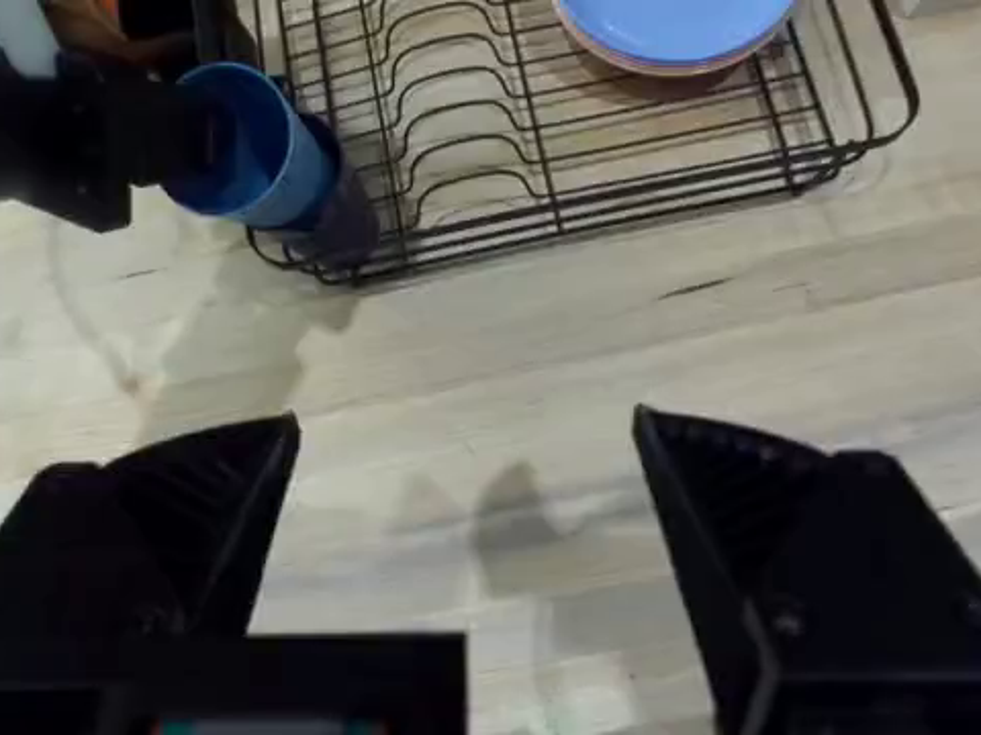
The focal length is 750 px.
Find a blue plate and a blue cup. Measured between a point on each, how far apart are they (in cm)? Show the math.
Blue plate: pixel (665, 31), depth ≈ 51.8 cm
Blue cup: pixel (262, 154), depth ≈ 41.2 cm
Difference in the image plane ≈ 27.6 cm
Depth difference = 51.8 - 41.2 = 10.6 cm
Total distance = √(difference in the image plane² + depth difference²) = √(27.6² + 10.6²) = 29.6 cm
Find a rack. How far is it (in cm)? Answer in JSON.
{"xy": [520, 145], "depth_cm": 54.9}
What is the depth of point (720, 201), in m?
0.520
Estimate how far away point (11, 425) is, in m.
0.547
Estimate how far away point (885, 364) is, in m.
0.485
